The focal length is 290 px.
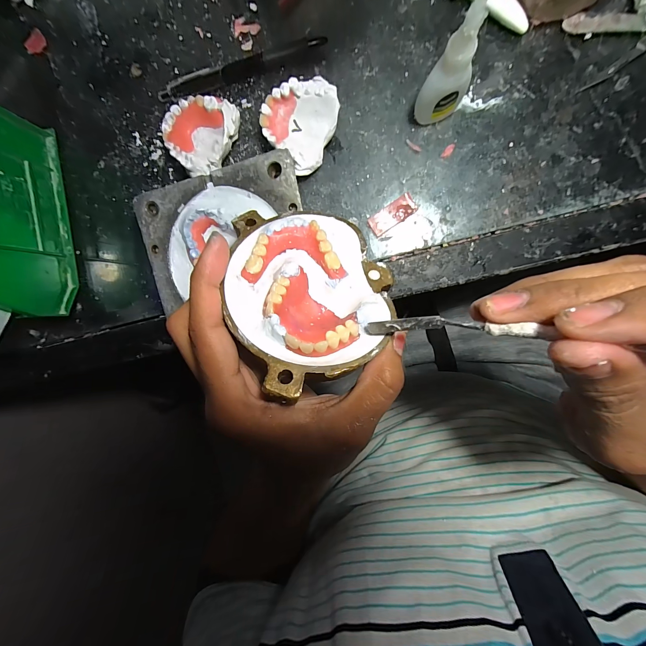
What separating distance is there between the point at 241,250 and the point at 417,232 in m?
0.149

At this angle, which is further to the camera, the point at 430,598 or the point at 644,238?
the point at 644,238

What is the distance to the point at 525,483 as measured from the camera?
247mm

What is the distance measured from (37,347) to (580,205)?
0.507m

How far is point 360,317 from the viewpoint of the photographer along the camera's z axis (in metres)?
0.152

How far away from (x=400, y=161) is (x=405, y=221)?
0.156 ft

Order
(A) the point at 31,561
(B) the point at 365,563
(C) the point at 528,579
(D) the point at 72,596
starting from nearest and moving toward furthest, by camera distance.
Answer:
1. (C) the point at 528,579
2. (B) the point at 365,563
3. (A) the point at 31,561
4. (D) the point at 72,596

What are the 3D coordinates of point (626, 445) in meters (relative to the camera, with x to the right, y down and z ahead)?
(0.116, 0.047, 0.111)

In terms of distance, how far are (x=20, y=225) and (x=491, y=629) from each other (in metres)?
0.432

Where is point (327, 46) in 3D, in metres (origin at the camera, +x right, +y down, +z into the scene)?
(0.003, -0.222, 0.234)

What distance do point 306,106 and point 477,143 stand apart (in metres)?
0.138

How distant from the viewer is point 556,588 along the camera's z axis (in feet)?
0.559

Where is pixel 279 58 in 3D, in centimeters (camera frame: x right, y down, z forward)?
(-3.5, -21.2, 23.4)

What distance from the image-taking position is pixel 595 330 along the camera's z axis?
8.9cm

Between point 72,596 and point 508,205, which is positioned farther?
point 72,596

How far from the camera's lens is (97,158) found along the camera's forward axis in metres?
0.266

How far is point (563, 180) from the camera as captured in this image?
8.91 inches

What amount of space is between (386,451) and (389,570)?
0.098m

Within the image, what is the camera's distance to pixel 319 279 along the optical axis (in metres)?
0.179

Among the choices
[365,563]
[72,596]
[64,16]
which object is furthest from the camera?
[72,596]

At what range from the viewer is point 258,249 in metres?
0.167

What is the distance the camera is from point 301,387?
138mm

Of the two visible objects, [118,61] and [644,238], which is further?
[118,61]
